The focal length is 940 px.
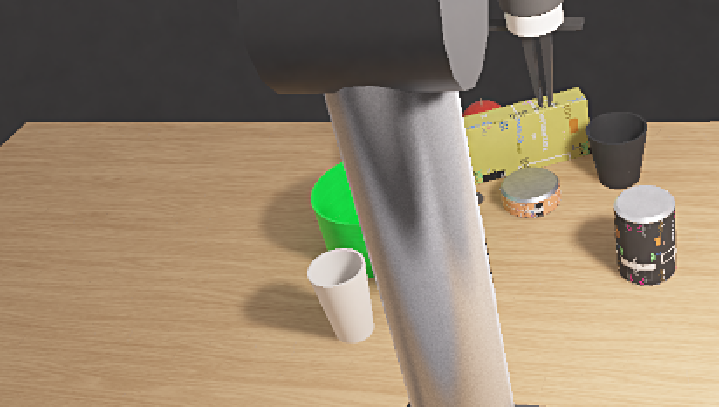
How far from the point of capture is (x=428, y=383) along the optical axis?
2.300 feet

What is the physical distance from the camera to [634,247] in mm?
1117

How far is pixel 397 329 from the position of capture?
26.93 inches

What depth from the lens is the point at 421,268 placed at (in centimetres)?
62.8

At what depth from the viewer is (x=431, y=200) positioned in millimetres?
597

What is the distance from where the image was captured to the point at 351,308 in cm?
114.8

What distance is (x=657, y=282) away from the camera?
114.1 cm

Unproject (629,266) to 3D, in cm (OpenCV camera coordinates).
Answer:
(33.6, 7.8, 114.2)

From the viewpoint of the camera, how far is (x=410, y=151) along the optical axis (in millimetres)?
574

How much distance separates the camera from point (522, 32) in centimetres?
101.0

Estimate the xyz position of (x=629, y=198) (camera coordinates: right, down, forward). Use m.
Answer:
(0.330, -0.007, 1.125)
